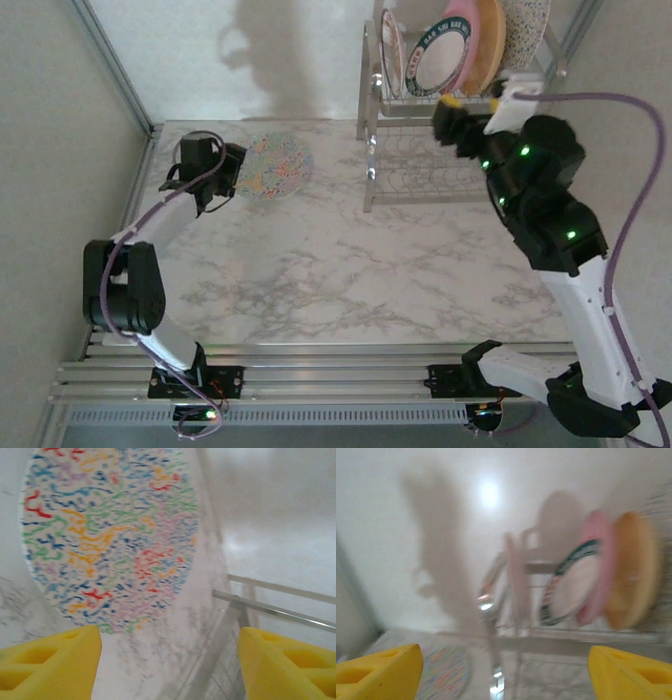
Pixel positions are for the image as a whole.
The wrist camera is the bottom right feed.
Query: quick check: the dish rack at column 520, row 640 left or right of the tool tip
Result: right
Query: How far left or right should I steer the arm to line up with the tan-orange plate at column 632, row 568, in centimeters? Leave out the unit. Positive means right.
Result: 17.0
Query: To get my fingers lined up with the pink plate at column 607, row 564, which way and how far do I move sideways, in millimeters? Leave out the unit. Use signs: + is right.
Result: 128
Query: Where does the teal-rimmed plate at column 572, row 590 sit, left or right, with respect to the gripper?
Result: right
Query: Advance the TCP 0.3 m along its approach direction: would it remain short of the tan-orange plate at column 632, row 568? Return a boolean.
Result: False
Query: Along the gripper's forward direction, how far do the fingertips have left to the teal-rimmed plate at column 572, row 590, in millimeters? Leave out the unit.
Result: 263
